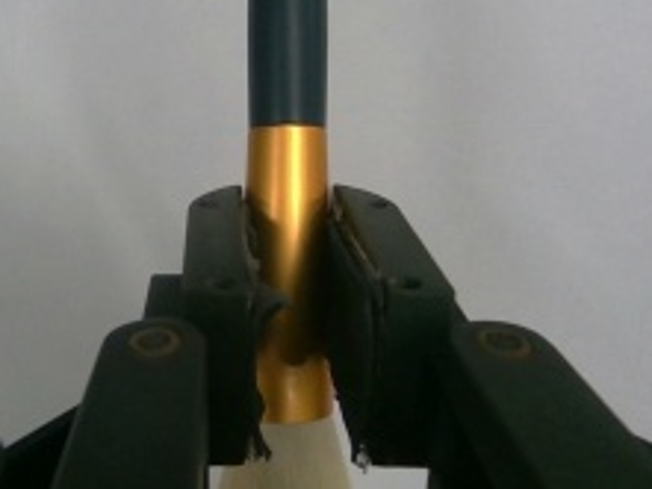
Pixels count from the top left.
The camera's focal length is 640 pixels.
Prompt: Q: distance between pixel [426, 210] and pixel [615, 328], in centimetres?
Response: 6.8 cm.

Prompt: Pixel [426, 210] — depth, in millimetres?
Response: 201 mm.

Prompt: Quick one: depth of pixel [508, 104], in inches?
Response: 8.1 in.

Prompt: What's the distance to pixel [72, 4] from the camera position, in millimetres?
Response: 183 mm.

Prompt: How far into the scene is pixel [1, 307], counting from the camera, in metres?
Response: 0.178 m.

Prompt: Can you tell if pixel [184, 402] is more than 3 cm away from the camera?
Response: Yes.

